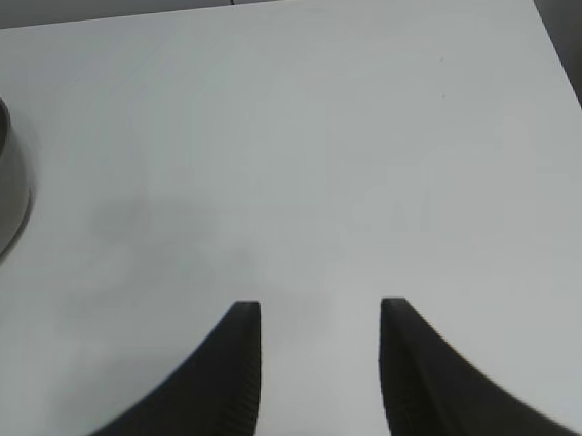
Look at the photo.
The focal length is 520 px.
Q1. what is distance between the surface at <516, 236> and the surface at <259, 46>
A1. 31.1 cm

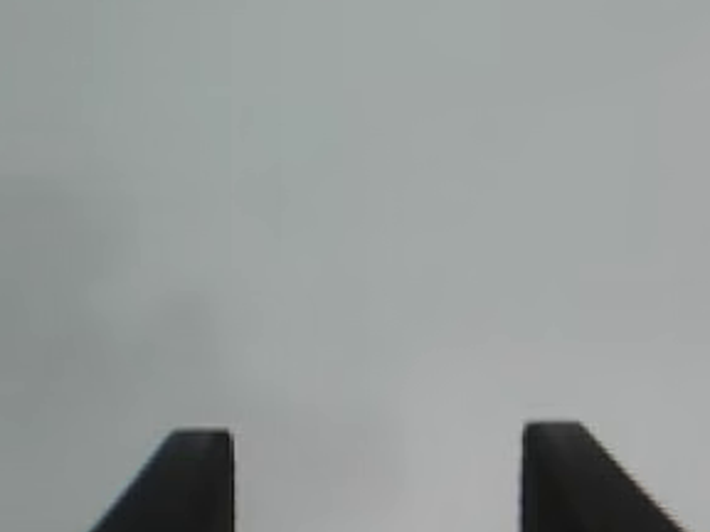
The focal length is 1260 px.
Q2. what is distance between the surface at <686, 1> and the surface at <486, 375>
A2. 16.4 cm

